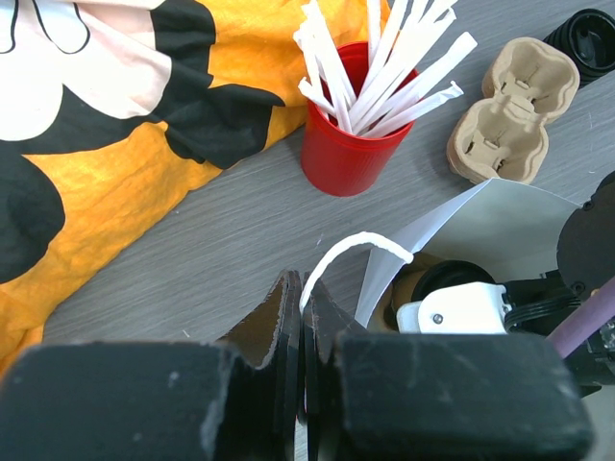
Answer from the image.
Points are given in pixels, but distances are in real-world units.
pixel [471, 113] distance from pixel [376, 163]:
15.2 centimetres
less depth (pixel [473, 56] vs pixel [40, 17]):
pixel [40, 17]
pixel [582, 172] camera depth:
51.5 centimetres
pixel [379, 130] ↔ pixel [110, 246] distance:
31.0 centimetres
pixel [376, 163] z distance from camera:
39.7 centimetres
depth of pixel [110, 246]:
40.5 centimetres
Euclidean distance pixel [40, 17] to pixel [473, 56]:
52.5 centimetres
